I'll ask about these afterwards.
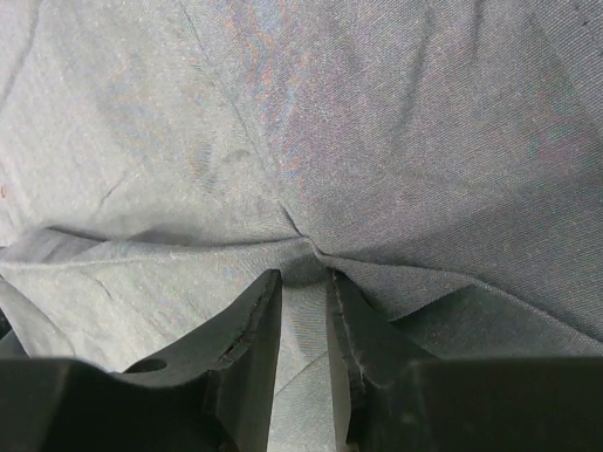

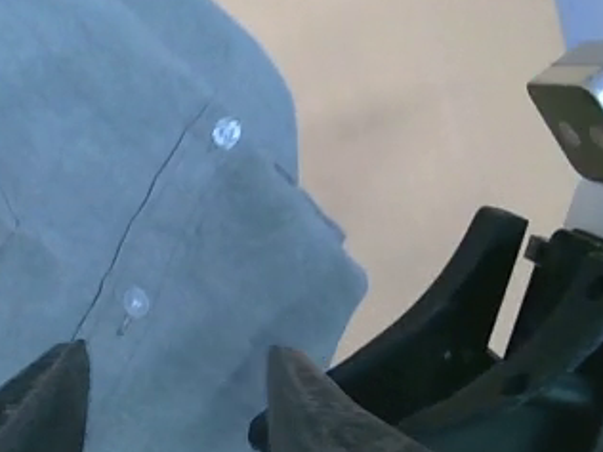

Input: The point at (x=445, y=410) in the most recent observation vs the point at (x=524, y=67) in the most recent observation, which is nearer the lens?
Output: The point at (x=445, y=410) in the most recent observation sits closer.
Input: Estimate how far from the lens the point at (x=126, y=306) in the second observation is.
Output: 28.8 centimeters or so.
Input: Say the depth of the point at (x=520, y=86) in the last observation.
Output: Maybe 57.7 centimeters.
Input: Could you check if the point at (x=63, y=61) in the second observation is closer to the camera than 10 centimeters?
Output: No
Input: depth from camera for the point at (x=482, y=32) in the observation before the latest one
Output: I'd estimate 9.3 centimeters.
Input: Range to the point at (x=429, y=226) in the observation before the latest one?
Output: 11.4 centimeters or so.
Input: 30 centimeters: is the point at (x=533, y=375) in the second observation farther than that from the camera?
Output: No
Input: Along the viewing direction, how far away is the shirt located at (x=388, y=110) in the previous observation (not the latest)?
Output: Roughly 10.9 centimeters from the viewpoint.
